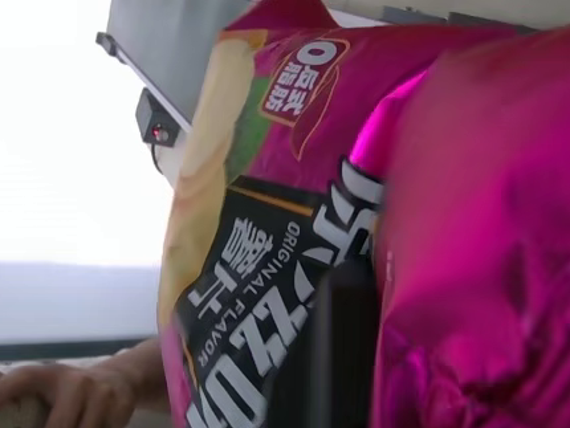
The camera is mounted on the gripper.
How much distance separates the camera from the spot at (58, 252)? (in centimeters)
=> about 100.9 cm
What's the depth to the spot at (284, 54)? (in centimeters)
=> about 12.5 cm
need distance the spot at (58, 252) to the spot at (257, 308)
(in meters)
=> about 0.998 m
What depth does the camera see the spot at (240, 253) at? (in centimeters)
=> about 11.5 cm
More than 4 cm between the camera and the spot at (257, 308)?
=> yep
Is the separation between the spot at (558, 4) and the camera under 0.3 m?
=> yep
